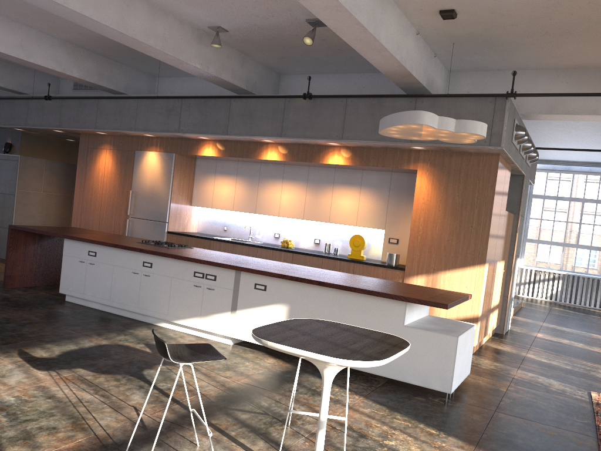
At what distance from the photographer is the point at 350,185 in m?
8.33

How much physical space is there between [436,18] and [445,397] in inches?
160

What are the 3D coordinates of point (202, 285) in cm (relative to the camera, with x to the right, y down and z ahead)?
(-145, 59, 628)

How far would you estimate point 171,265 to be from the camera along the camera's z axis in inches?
256

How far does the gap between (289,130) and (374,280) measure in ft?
9.27

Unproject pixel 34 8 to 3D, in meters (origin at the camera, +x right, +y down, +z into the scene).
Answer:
(-3.89, -3.08, 7.02)

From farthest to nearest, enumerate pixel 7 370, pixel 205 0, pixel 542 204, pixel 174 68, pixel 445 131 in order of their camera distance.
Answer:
pixel 542 204 → pixel 174 68 → pixel 205 0 → pixel 445 131 → pixel 7 370

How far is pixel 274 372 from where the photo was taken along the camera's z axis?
5.31m

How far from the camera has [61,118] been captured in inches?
391

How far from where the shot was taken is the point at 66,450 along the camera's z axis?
3243 millimetres

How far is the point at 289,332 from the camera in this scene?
9.90 ft

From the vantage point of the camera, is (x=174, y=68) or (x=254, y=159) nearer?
(x=254, y=159)

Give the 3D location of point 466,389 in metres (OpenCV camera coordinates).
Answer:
(1.52, 1.61, 5.50)

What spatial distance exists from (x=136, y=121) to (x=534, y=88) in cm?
644

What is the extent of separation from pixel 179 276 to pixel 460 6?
443cm

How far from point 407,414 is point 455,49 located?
461 cm

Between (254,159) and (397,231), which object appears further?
(254,159)

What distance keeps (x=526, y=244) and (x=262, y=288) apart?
11.5 metres

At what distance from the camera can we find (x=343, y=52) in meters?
7.36

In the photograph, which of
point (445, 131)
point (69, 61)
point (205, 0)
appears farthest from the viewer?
point (69, 61)

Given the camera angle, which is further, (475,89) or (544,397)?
(475,89)

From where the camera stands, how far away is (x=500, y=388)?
18.6 feet

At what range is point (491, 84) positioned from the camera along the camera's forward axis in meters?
7.38
